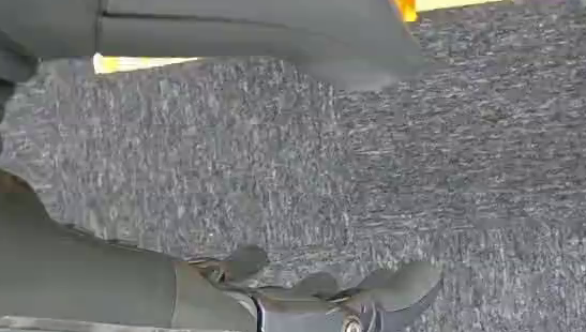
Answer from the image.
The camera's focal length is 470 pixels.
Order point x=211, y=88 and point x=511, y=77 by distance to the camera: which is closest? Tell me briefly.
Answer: Out of point x=211, y=88 and point x=511, y=77, closest to the camera is point x=511, y=77.
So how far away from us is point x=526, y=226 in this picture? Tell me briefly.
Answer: Point x=526, y=226 has a depth from the camera of 61.3 centimetres.
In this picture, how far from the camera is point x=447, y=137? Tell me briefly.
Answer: In camera coordinates, point x=447, y=137 has a depth of 62.8 centimetres.
